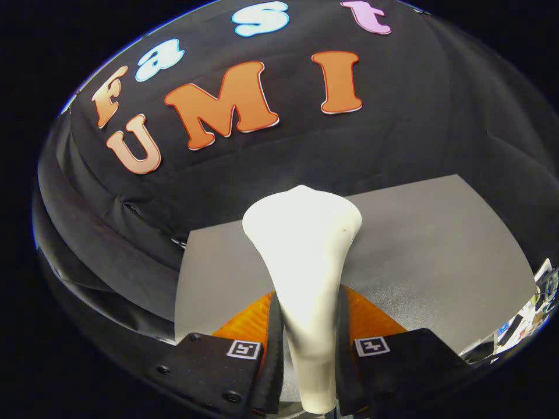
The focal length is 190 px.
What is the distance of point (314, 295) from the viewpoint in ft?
0.360

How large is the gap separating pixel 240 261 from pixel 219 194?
0.715m

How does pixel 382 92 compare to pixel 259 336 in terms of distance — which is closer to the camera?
pixel 259 336

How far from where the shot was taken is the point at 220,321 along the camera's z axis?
0.176 metres

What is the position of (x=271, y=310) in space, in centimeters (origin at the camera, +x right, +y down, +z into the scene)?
(-0.8, 7.4, 10.4)

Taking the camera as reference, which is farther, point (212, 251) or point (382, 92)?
point (382, 92)

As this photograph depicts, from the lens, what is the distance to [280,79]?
0.517 metres

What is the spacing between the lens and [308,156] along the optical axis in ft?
2.570

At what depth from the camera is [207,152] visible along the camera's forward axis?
71.4cm

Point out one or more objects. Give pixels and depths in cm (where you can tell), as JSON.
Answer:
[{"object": "booth wall", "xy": [425, 117], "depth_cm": 59.6}, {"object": "flat grey counter", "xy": [443, 255]}]

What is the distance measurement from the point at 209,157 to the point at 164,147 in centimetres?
23.1

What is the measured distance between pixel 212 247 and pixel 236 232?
49 mm

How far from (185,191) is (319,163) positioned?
68.0 cm

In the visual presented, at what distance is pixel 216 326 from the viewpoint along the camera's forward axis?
0.562 feet

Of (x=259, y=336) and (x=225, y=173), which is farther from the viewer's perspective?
(x=225, y=173)

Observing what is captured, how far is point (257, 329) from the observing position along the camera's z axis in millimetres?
82

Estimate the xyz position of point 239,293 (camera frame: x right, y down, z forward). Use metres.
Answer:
(-0.052, 0.115, 0.204)

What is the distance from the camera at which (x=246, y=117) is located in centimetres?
62.3
